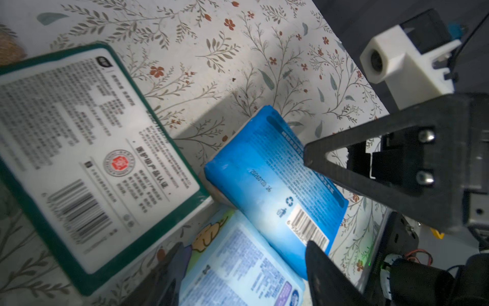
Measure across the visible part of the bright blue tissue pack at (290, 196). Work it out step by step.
Actual size: about 12.5 cm
Edges: (233, 137), (333, 240)
Apparent size = sqrt((333 - 233)^2 + (240 - 137)^2) = 144 px
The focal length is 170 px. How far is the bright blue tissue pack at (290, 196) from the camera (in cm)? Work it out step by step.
Distance = focal length * actual size / apparent size = 170 * 12.5 / 144 = 14.8 cm
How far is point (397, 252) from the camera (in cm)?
27.3
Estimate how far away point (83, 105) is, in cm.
11.2
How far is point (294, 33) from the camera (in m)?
0.30
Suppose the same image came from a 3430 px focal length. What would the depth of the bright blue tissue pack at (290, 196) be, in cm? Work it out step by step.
Distance = focal length * actual size / apparent size = 3430 * 12.5 / 144 = 297.7 cm
